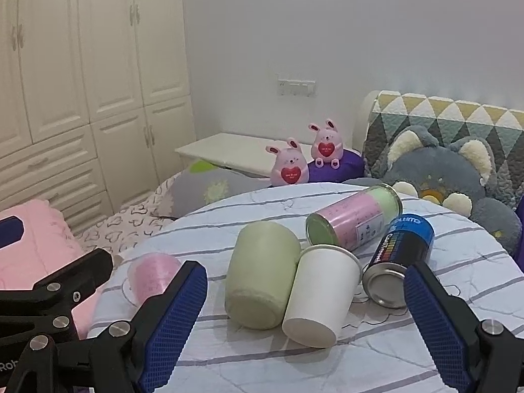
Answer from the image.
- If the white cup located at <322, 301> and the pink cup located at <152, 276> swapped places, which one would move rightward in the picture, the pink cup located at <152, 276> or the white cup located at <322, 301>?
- The pink cup.
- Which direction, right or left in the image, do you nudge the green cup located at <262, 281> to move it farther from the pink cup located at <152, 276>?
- Right.
